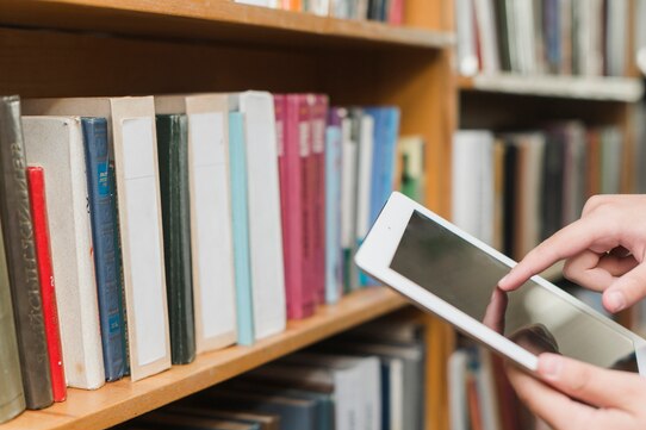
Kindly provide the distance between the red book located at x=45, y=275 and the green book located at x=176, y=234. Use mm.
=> approx 123 mm
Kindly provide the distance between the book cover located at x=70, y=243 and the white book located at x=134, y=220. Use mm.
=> approx 53 mm
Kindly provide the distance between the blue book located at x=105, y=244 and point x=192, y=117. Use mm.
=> approx 128 mm
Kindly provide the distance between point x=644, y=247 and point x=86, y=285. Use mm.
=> approx 398 mm
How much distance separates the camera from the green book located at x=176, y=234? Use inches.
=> 37.2 in, roughly.
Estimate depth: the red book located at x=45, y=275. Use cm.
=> That's 84.9 cm.
